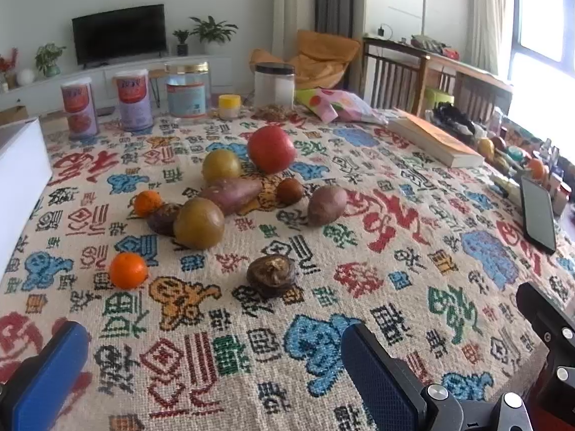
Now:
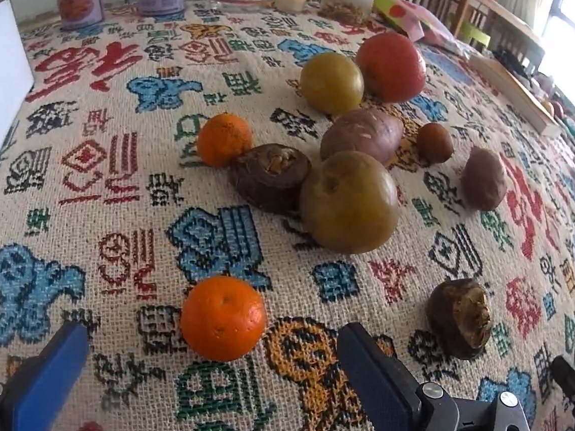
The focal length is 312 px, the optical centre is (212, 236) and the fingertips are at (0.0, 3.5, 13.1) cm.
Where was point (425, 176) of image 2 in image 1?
[278, 212]
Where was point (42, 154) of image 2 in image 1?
[57, 213]
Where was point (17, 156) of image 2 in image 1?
[43, 214]
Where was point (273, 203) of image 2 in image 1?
[166, 231]
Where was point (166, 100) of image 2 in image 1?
[127, 187]
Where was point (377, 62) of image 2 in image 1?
[256, 149]
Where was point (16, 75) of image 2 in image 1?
[41, 168]
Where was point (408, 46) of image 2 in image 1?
[279, 132]
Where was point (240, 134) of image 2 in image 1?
[153, 200]
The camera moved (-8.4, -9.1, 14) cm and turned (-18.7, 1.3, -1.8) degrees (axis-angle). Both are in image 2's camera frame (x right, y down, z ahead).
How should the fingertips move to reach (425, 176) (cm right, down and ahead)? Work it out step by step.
In image 1: (278, 212)
Lens distortion: too large to triangulate
Depth ≈ 18.4 cm
Right of the camera ≈ 15.4 cm
Down from the camera ≈ -4.4 cm
Offset = (right, down, depth) − fingertips = (15.4, -4.4, 18.4) − (0.0, 3.5, 13.1) = (15.4, -7.9, 5.3) cm
Between the fingers? no
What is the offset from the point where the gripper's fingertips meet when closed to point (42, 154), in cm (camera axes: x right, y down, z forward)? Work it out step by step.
In image 1: (57, 213)
Lens distortion: too large to triangulate
Depth ≈ 18.8 cm
Right of the camera ≈ -11.8 cm
Down from the camera ≈ -5.7 cm
Offset = (right, down, depth) − fingertips = (-11.8, -5.7, 18.8) − (0.0, 3.5, 13.1) = (-11.8, -9.2, 5.7) cm
Between the fingers? no
